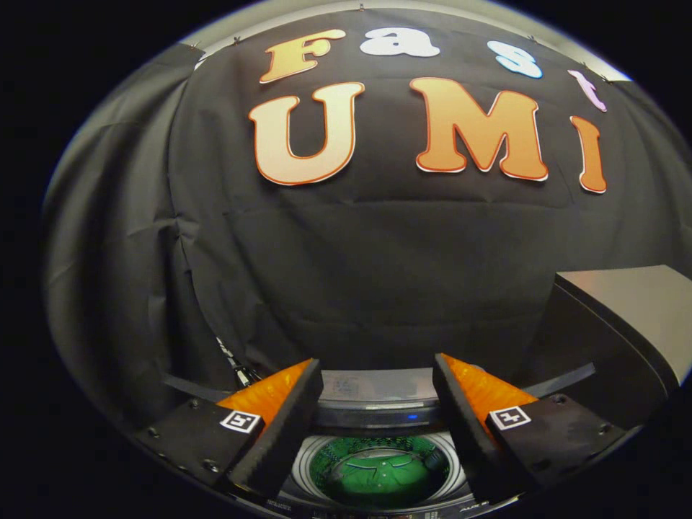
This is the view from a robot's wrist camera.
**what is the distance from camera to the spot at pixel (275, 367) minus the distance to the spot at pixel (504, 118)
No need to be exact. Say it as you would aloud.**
Three hundred ninety-six millimetres.

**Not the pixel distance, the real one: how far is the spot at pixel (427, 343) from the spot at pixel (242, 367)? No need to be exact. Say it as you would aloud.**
Seven hundred eight millimetres.

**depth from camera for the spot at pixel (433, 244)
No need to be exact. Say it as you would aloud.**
Five hundred thirty-two millimetres.

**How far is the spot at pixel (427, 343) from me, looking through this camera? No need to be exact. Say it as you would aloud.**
Six hundred twenty-one millimetres.

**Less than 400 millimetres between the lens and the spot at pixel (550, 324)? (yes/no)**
Yes.

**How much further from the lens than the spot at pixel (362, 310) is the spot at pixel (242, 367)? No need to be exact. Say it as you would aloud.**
One hundred thirty-four millimetres.

